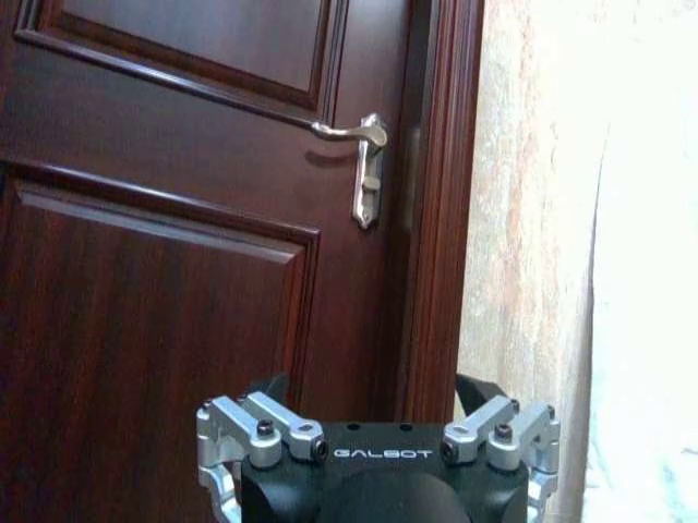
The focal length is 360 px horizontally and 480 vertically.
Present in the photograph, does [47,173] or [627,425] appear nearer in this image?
[47,173]

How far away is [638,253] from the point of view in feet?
1.921

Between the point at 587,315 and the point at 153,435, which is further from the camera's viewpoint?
the point at 587,315

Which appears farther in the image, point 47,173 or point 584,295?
point 584,295

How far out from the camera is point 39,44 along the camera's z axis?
49.8 cm

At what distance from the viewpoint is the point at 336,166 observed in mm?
583

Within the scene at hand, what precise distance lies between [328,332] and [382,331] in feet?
0.276

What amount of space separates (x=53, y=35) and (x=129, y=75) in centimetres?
10.1

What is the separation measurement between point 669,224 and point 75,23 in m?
0.966

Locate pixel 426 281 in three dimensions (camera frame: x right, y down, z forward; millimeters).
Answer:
(99, 17, 484)

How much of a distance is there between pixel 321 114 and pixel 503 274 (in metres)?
0.343

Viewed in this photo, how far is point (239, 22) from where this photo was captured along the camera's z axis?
0.566 metres

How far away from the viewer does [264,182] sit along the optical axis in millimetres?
555

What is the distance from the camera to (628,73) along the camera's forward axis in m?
0.613

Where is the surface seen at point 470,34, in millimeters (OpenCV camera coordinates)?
(173, -256, 524)

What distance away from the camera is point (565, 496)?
519mm

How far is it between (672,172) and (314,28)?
2.114 feet

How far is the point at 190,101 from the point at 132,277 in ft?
0.699

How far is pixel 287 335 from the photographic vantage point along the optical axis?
547 millimetres

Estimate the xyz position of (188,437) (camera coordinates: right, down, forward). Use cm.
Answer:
(-23.6, 18.4, 50.4)

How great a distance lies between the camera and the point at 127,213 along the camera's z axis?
50.8 centimetres
